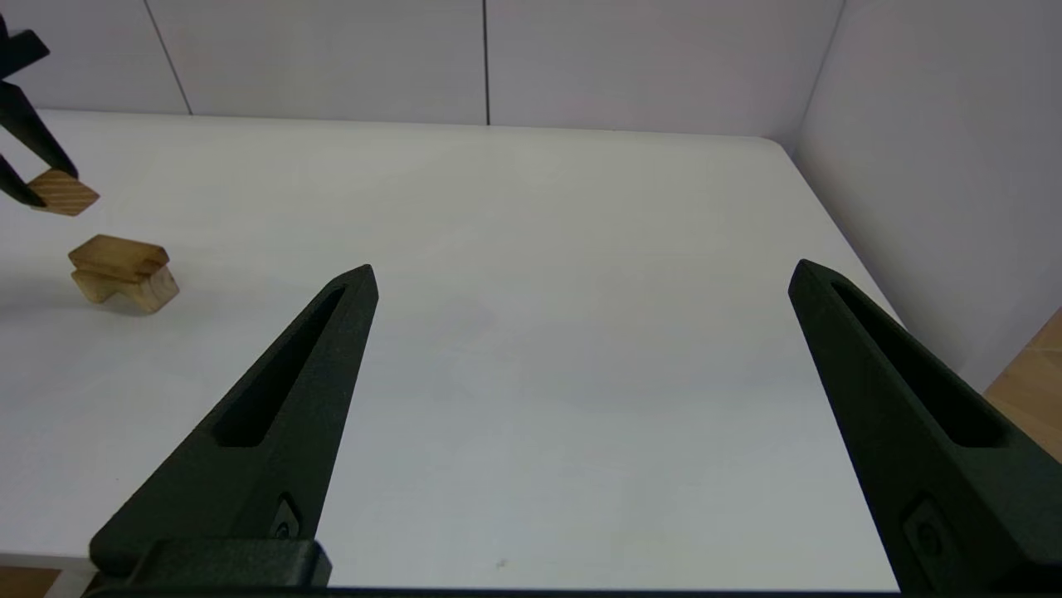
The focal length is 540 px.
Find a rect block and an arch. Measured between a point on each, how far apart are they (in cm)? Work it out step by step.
Rect block: at (117, 252), depth ≈ 35.4 cm
Arch: at (124, 286), depth ≈ 35.6 cm
Difference across the image ≈ 2.3 cm
Depth difference = 35.6 − 35.4 = 0.2 cm
Total distance = √(difference across the image² + depth difference²) = √(2.3² + 0.2²) = 2.3 cm
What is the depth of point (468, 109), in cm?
64.3
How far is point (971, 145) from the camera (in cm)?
37.4
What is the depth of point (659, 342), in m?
0.363
